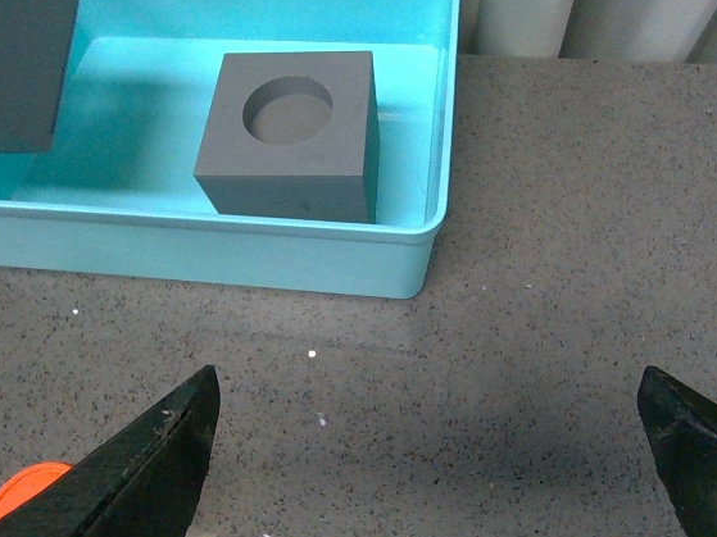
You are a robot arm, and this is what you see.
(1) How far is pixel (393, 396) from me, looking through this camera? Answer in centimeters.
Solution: Maybe 28.9 centimeters.
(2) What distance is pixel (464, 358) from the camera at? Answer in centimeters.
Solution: I'd say 29.4 centimeters.
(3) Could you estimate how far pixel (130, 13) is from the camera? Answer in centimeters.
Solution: Somewhere near 41.6 centimeters.
